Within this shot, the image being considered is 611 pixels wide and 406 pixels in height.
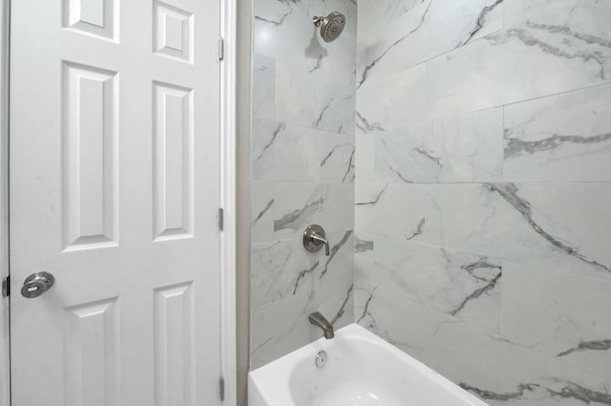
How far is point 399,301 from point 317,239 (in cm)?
54

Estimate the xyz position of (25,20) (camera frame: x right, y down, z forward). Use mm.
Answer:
(-801, -524, 736)

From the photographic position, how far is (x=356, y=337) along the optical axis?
4.53 feet

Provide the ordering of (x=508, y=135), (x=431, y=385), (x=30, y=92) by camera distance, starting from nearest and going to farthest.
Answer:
(x=30, y=92) → (x=508, y=135) → (x=431, y=385)

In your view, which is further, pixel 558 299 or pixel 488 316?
pixel 488 316

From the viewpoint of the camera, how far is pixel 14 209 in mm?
731

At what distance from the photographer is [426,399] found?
1096 millimetres

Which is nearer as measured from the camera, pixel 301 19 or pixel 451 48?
pixel 451 48

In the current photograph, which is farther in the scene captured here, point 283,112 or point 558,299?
point 283,112

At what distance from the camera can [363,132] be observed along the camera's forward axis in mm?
1424

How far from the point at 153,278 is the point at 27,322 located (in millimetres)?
324

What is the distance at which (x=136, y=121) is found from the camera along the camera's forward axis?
2.91 feet

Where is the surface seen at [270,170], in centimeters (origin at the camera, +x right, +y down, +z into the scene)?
(-16, -15, 116)

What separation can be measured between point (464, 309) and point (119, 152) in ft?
4.79

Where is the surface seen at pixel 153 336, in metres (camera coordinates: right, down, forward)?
(-0.57, 0.50, 0.93)

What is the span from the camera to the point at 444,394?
1.04m

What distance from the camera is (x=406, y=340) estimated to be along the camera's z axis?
4.07 ft

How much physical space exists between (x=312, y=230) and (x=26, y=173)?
3.41 feet

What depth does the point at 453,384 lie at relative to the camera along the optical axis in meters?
1.06

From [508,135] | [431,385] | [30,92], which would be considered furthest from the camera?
[431,385]

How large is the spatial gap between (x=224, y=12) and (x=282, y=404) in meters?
1.61

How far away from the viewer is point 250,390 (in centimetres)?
110

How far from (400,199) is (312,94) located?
0.71 metres
